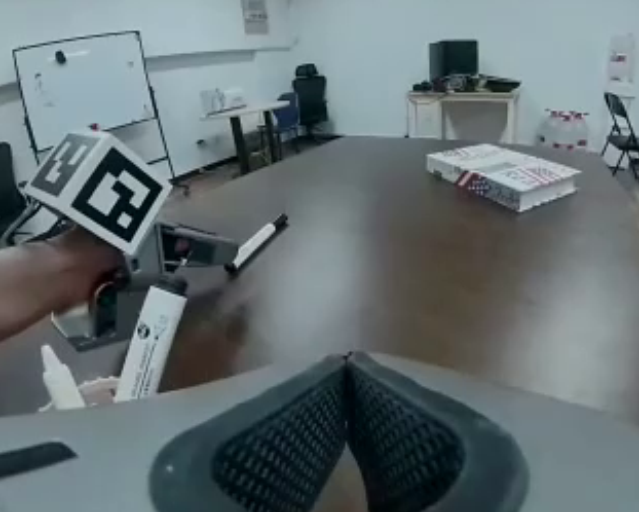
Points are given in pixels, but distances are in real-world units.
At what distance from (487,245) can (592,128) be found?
347.0 cm

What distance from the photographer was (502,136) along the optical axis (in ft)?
9.48

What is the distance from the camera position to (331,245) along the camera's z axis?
1.380ft

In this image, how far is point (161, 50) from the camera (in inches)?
110.48

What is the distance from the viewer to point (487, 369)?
0.729 ft

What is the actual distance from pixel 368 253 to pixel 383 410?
1.004ft

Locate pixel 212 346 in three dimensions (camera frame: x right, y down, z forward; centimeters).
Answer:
(-10.2, 8.7, 29.3)

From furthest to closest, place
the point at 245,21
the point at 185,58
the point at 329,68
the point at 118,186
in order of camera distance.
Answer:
the point at 329,68 → the point at 245,21 → the point at 185,58 → the point at 118,186

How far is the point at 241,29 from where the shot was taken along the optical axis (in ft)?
11.24

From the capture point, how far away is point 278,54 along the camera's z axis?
4.01 meters

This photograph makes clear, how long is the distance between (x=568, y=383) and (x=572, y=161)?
631 mm

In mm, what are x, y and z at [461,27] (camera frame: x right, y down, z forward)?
(1565, -2516, 2649)

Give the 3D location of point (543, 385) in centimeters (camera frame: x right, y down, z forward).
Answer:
(16.4, 10.4, 19.6)

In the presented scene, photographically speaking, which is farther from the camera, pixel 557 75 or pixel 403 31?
pixel 403 31

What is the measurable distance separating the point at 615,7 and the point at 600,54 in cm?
51.9

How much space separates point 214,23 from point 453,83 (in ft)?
9.84

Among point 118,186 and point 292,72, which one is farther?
point 292,72

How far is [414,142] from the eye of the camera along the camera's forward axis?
86.3cm

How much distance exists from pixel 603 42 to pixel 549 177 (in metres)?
3.35

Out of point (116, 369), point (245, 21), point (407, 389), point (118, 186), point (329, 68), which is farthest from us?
point (329, 68)

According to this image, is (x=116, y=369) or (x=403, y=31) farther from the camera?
(x=403, y=31)

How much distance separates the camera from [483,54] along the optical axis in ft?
8.71

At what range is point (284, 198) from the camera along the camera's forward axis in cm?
60.0
